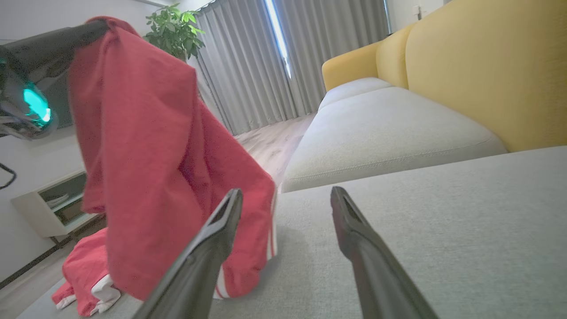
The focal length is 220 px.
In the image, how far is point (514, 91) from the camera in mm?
440

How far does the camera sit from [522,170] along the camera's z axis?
0.287 m

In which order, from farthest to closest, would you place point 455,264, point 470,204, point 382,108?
point 382,108
point 470,204
point 455,264

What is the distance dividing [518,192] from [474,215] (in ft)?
0.238

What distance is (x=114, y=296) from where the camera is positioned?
0.298 metres

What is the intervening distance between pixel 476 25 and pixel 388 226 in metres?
0.646

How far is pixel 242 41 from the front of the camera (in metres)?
3.373

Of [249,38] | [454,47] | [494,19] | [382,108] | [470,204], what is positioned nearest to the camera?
[470,204]

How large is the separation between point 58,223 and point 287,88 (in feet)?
10.362

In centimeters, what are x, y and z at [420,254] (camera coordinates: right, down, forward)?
(13.5, 7.6, 21.3)

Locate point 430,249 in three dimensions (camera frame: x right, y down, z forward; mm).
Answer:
(146, 72, 214)

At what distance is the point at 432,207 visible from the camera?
270mm

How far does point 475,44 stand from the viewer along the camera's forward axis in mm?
554

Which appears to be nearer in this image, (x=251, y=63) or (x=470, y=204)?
(x=470, y=204)

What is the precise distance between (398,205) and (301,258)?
0.489 ft

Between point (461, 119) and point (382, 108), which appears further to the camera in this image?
point (382, 108)

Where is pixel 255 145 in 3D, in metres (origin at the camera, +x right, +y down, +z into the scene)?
(-0.345, -0.386, 2.685)

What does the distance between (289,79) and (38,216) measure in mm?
3260

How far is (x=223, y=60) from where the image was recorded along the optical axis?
3557mm

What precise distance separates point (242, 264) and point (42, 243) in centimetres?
231.9

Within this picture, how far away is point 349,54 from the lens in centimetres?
242.3

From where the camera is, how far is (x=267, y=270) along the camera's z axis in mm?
257

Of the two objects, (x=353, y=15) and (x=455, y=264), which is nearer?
(x=455, y=264)
